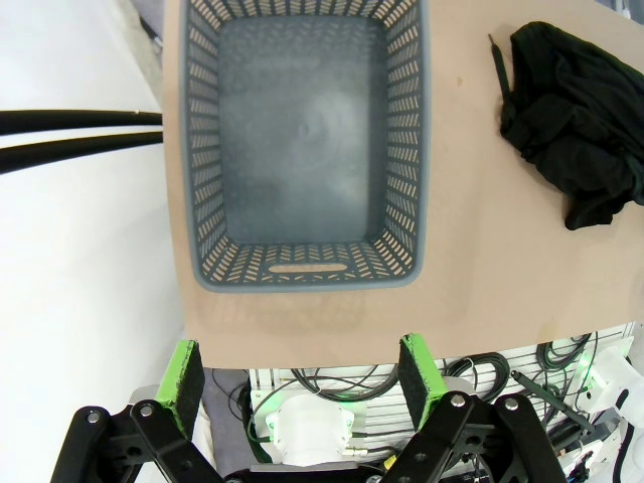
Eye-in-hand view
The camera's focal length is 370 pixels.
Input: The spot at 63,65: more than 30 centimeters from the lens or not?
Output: yep
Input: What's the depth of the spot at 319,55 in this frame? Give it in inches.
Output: 15.5 inches
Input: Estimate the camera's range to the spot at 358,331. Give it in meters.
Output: 0.512 meters
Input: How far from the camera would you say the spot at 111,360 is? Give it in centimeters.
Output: 66.6 centimeters
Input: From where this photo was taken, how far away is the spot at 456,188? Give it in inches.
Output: 18.0 inches
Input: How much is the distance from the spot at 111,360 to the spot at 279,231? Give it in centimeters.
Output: 52.5 centimeters
